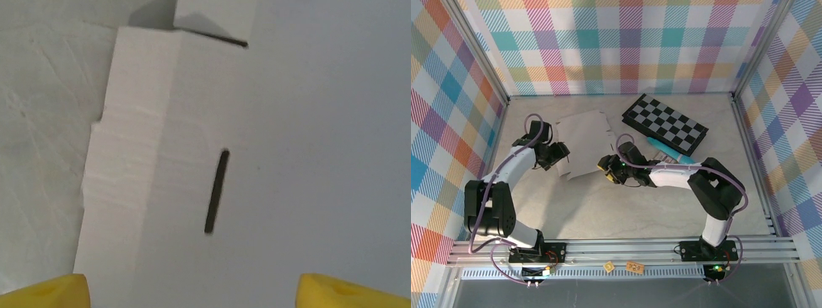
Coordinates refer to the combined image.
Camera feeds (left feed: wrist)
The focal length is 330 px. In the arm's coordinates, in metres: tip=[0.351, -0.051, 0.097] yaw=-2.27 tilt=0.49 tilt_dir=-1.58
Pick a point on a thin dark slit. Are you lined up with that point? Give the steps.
Thin dark slit: pixel (216, 192)
Spot straight below the gripper: (132, 217)
Offset right in the picture ~ 0.046 m
Offset up in the picture ~ 0.009 m
Picture right, in the arm's axes = (cos(yaw), sin(yaw)) = (cos(-2.27), sin(-2.27)) = (-0.644, -0.765)
Picture up, in the arm's axes = (-sin(yaw), cos(yaw)) = (0.765, -0.644)
Move = offset right * picture right + offset up * picture up = 0.046 * (-0.644, -0.765) + 0.009 * (0.765, -0.644) = (-0.023, -0.041) m
New position = tip + move = (0.351, -0.051) + (-0.023, -0.041) = (0.328, -0.092) m
Distance to move = sqrt((-0.023)**2 + (-0.041)**2) = 0.047 m
Lined up (within 0.02 m)? 0.047 >= 0.02, so no
